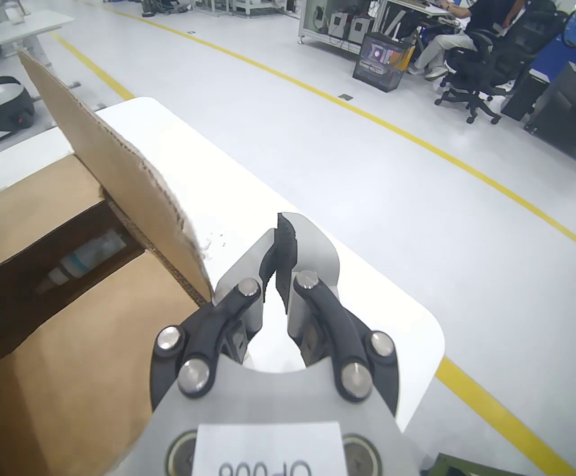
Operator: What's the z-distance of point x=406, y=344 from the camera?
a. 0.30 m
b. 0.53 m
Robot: a
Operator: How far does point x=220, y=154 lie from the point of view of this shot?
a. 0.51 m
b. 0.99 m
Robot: a
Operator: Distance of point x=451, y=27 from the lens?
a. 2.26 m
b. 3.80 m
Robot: a
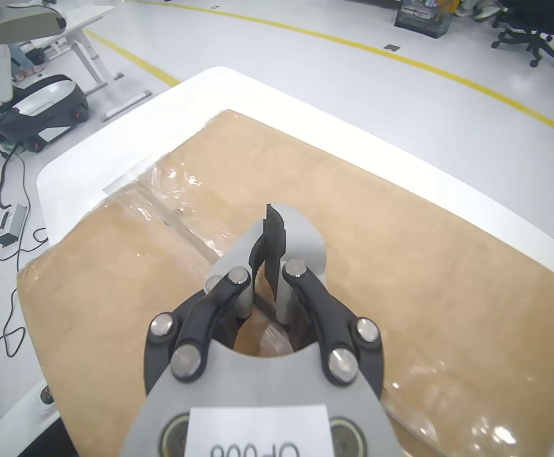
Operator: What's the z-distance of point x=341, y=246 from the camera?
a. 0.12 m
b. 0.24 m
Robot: a
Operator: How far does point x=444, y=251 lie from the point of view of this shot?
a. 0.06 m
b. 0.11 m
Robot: b
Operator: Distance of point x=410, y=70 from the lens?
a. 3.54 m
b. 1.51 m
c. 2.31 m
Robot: b
